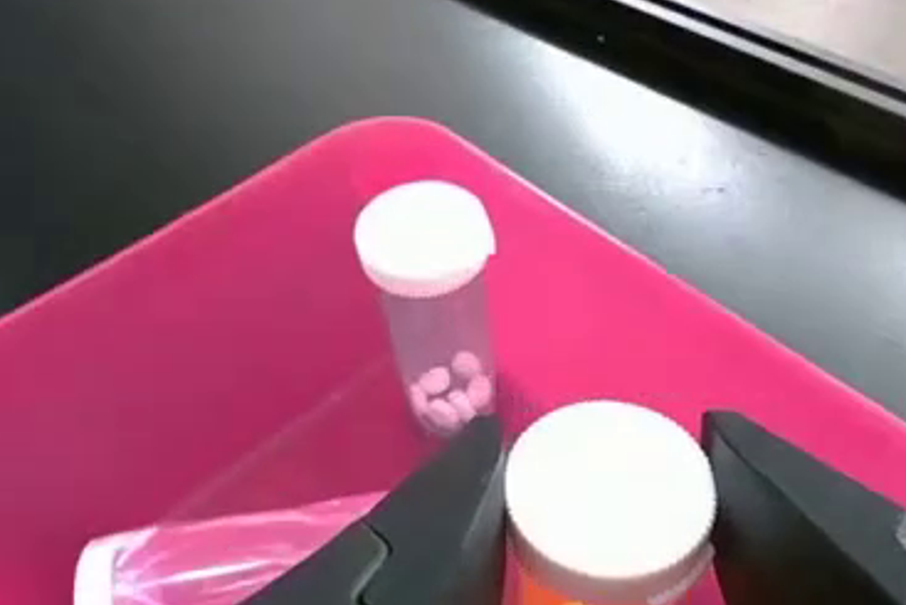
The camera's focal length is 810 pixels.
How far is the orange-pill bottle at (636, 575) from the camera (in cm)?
9.0
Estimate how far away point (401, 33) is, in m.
0.34
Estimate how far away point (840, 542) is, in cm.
6.9
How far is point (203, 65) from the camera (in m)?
0.33
